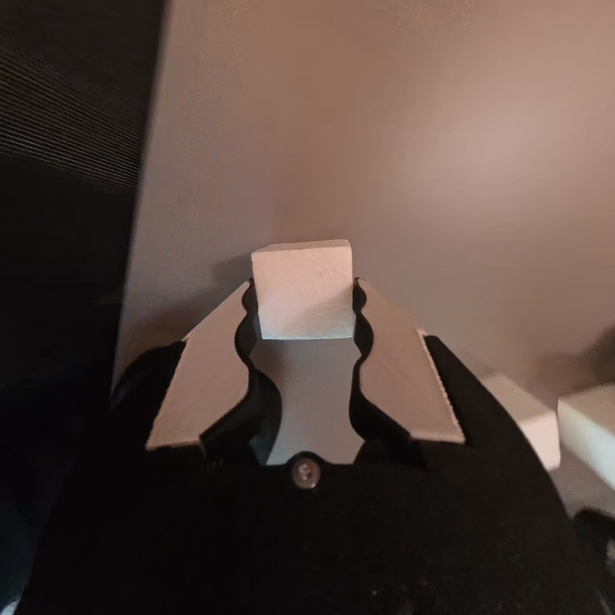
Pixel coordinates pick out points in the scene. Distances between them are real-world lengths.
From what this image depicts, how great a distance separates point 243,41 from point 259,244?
107 mm

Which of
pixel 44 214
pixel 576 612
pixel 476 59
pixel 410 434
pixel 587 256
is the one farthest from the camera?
pixel 587 256

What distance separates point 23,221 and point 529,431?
30.5cm

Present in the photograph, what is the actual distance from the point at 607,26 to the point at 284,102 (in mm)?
184

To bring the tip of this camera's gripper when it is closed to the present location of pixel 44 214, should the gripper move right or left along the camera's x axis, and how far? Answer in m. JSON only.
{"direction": "left", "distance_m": 0.126}

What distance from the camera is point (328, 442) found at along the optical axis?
0.744ft

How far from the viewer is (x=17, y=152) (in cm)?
10.6

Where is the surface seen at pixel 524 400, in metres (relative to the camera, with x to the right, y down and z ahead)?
(0.152, 0.065, 0.181)

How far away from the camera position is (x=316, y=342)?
197 mm

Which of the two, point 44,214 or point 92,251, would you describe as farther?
point 92,251

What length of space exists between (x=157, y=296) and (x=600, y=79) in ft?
1.001

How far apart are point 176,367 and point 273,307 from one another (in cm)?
6.5

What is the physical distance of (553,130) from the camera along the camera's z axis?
15.9 cm

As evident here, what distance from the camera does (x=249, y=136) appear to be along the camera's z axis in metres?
0.153

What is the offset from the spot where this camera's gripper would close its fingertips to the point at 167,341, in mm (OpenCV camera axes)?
(-103, 39, 38)

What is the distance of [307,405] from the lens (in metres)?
0.214

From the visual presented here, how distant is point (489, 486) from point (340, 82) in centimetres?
19.0

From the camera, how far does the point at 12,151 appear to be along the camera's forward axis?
0.105 m

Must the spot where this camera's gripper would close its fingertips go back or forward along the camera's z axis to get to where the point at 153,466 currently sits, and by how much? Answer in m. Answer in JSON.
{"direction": "back", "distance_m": 0.097}

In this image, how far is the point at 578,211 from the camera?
0.573 ft

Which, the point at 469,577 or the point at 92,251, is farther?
the point at 92,251

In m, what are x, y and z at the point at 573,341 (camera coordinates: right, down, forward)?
(0.213, 0.028, 0.206)

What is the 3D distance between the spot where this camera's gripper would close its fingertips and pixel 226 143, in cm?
9.6

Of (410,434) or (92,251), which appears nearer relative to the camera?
(410,434)

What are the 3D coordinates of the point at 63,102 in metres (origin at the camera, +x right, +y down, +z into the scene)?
(-0.106, -0.089, 0.112)

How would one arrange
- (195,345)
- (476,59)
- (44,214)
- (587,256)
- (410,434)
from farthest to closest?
(587,256), (476,59), (44,214), (195,345), (410,434)

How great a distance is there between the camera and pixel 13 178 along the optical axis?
0.356ft
